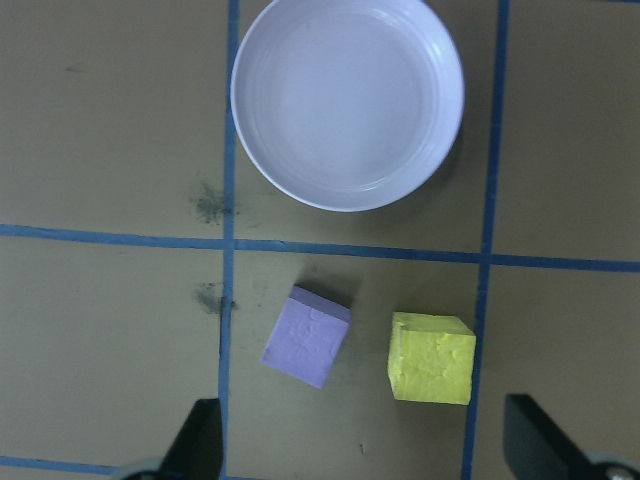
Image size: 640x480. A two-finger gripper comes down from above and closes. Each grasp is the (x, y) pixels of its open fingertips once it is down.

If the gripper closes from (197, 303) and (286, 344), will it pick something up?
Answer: No

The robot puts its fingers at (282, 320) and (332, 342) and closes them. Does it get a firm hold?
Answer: No

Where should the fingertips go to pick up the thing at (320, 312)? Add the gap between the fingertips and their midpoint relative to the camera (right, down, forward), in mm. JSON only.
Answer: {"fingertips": [[266, 313], [347, 348]], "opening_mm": 75, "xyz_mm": [-16, 80, 391]}

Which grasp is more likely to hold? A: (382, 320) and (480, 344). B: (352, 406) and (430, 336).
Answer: A

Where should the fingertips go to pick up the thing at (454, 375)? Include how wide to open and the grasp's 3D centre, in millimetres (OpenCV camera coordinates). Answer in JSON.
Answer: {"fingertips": [[381, 349], [475, 357]], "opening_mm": 79, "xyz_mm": [86, 98, 389]}

